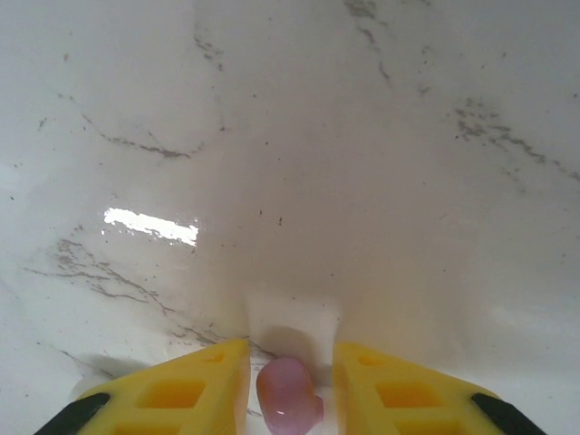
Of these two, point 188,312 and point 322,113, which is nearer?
point 322,113

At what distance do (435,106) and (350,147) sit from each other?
1.7 centimetres

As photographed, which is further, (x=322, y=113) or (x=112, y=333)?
(x=112, y=333)

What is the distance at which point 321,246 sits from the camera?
0.080 meters

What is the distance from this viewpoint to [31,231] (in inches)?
3.38

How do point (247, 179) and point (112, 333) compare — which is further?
point (112, 333)

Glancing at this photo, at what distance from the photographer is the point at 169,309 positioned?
0.092 metres

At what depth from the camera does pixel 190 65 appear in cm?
6.6

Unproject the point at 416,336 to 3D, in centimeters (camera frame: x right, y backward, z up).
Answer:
(3.1, -8.8, -3.0)

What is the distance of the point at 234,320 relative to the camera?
3.61 inches

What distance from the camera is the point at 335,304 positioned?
8.6 centimetres

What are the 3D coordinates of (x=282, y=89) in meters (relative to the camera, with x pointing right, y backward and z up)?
(-0.002, -0.067, 0.024)

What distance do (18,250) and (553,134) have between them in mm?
123

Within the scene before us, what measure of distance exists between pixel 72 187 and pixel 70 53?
0.093 ft

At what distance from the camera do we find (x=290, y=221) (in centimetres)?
7.8

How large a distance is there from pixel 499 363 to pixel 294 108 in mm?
81

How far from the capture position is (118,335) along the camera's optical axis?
98 millimetres
